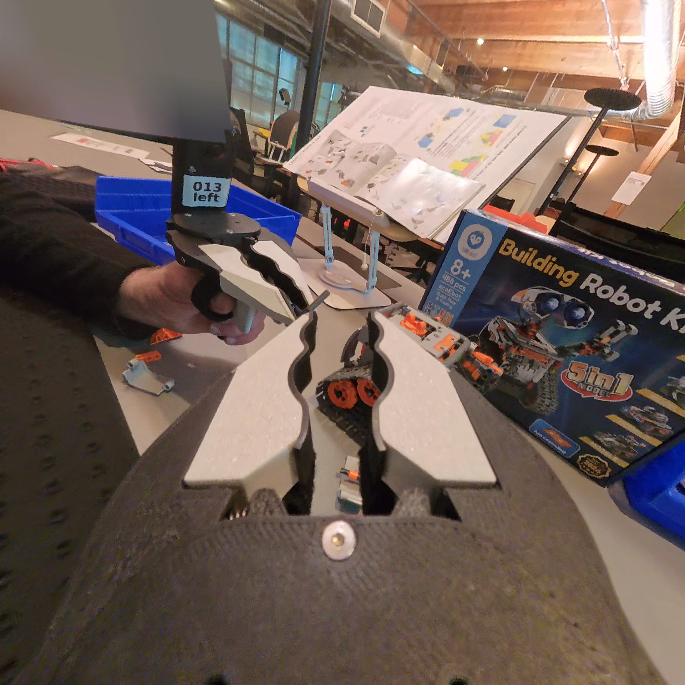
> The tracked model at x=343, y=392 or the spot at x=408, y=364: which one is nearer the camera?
The spot at x=408, y=364.
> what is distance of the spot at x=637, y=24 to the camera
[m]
3.438 meters.
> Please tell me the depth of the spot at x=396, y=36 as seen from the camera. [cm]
494.8 centimeters.
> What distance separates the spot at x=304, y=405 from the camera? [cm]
8.1 centimeters.
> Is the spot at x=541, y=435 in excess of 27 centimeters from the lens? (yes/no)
Yes.
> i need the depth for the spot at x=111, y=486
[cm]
19.9 centimeters.
